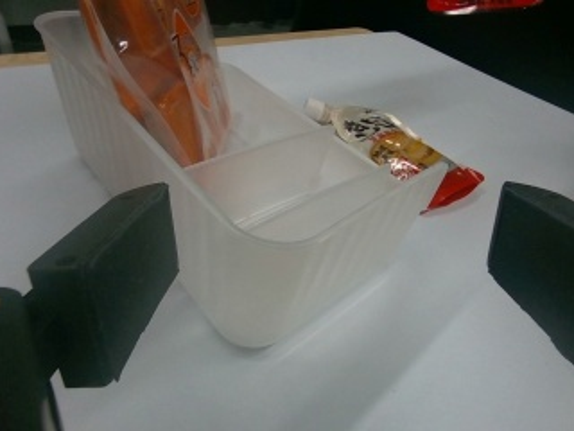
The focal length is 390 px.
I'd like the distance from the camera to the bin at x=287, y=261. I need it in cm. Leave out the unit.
14.3
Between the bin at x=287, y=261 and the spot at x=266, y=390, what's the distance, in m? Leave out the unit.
0.081
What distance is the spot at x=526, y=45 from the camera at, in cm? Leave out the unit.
79.4
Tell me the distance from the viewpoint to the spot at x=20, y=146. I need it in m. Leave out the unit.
0.295
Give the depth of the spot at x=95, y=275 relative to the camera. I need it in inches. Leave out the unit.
2.6
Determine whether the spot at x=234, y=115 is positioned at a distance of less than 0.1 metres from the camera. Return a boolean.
false
